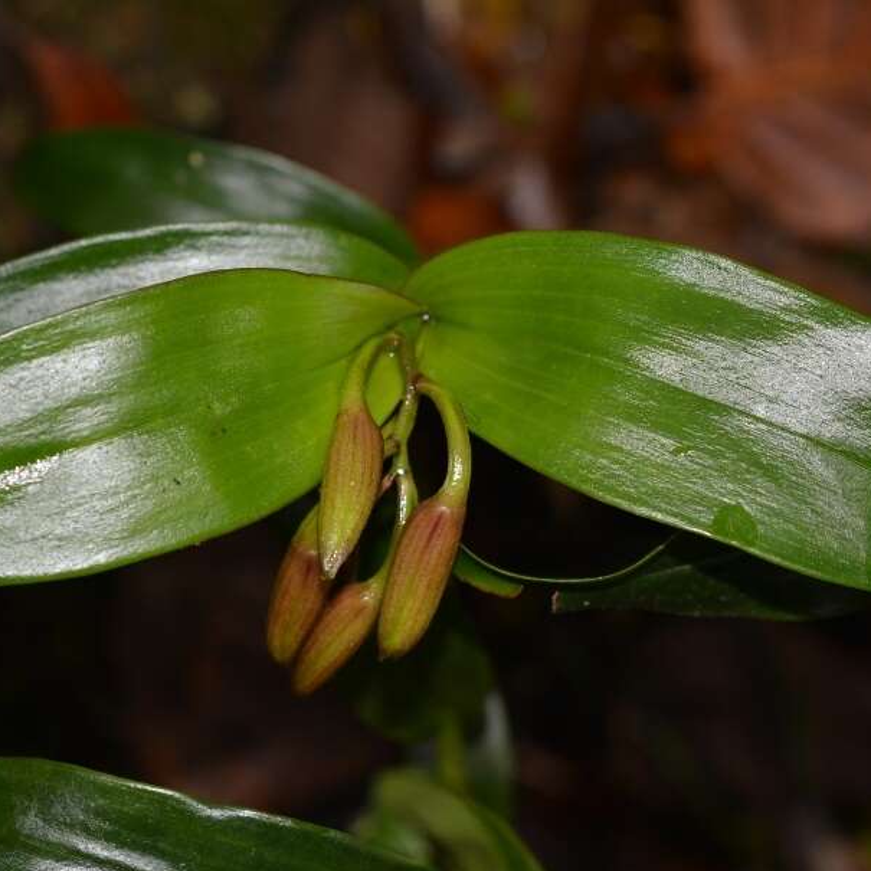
Work out how far the point at 133,206 is from the cluster of flower buds at 344,517. Roughly is fine.
3 inches
the depth at the point at 42,29? Roughly is fine.
13 inches
How much is the distance from the green stem at 454,442 to the brown fallen leaf at 74,85? Roughly is fine.
6 inches
How far back from the lens is the green stem at 454,442? Roughly is fine.
7 inches
How far is it from the point at 154,392 over to the point at 42,29? Roughly is fine.
7 inches
Say the depth of the brown fallen leaf at 74,85. Roughly is fine.
13 inches
distance camera the reddish-brown flower bud at 349,484
Roughly is fine.
7 inches
